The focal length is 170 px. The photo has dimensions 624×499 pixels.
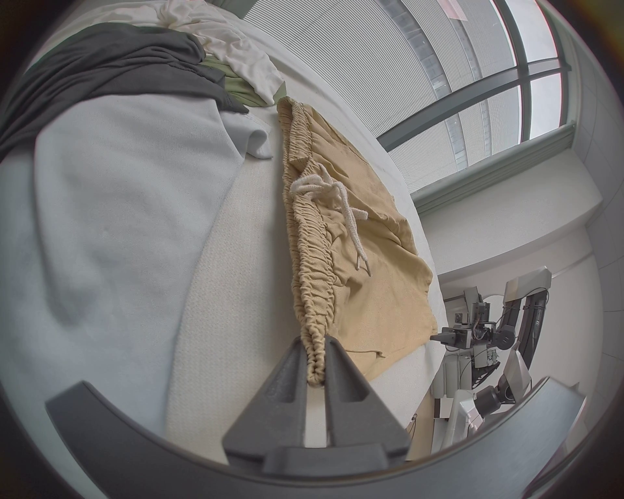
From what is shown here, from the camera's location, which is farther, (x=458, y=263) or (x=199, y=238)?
(x=458, y=263)

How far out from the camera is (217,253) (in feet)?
0.341

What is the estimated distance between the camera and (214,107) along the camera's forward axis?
9.8 centimetres

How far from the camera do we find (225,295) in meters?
0.098

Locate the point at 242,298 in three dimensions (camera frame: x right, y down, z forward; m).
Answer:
(-0.047, 0.033, 0.106)

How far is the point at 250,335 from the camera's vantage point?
0.100m

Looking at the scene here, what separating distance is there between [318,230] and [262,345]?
90 millimetres

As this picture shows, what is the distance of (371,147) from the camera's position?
62.0 centimetres

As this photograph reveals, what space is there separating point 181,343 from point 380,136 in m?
1.664

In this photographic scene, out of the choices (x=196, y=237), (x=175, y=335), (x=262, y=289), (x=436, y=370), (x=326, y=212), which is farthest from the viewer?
(x=436, y=370)

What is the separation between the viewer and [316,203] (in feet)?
0.450

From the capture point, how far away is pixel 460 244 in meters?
1.491

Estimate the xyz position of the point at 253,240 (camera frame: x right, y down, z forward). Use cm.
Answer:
(-4.6, -0.7, 12.7)

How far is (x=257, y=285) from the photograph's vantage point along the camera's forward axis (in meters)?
0.117

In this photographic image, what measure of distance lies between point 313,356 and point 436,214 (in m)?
2.271

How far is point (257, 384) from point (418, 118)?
168.1cm

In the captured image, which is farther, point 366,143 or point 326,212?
point 366,143

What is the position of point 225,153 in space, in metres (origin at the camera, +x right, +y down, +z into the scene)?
(-0.068, -0.076, 0.112)

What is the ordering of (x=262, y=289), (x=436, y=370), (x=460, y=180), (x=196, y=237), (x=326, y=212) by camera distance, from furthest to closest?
(x=460, y=180)
(x=436, y=370)
(x=326, y=212)
(x=262, y=289)
(x=196, y=237)

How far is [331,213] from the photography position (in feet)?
0.471

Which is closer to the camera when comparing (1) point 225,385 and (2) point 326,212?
(1) point 225,385

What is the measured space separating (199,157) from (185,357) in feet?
0.414
